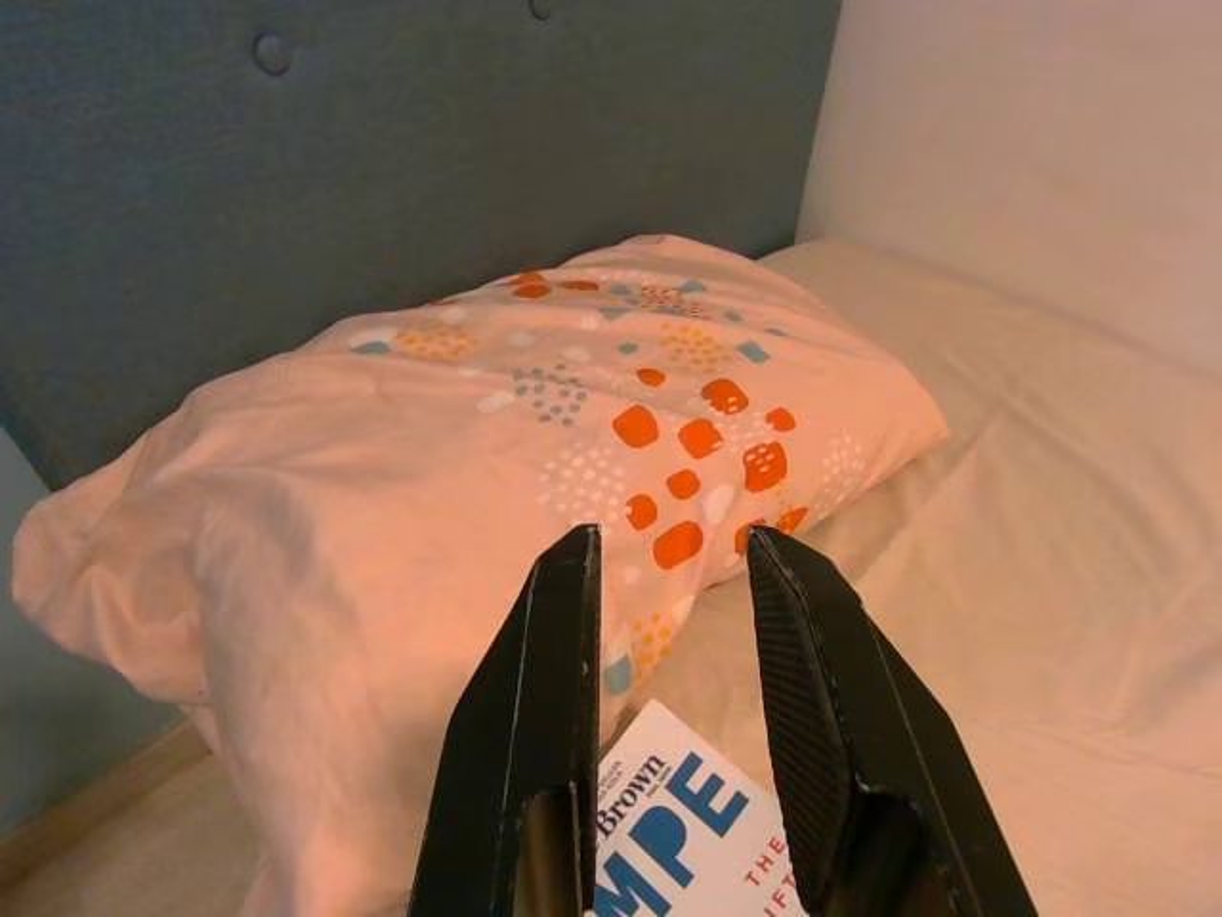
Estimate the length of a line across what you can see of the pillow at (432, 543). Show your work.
Actual size ≈ 59.3 cm
Endpoints: (195, 721), (785, 280)
Size in pixels = √((785 - 195)² + (721 - 280)²) = 737 px
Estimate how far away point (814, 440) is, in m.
0.567
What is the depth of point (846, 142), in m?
0.937
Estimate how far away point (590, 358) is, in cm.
55.2
